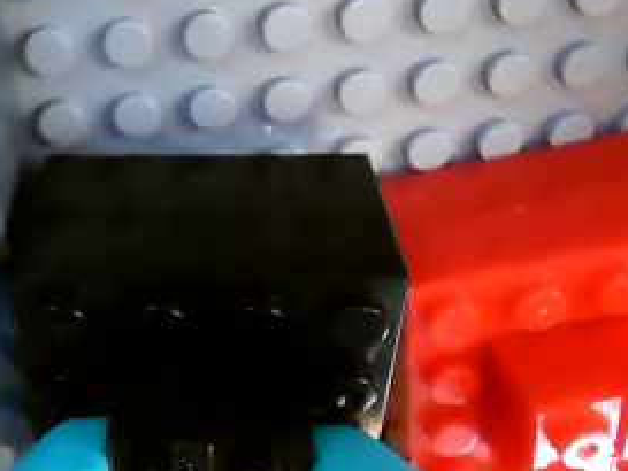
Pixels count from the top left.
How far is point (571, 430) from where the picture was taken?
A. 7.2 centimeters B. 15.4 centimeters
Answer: A.
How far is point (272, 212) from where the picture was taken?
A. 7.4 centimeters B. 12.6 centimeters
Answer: A.
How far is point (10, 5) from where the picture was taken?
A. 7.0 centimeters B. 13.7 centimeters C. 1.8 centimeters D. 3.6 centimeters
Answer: A.
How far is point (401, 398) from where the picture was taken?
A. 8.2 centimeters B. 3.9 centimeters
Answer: A.
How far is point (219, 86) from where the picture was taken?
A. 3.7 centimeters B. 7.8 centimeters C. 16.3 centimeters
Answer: B.
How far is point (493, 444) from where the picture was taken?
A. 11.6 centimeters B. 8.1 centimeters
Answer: B.
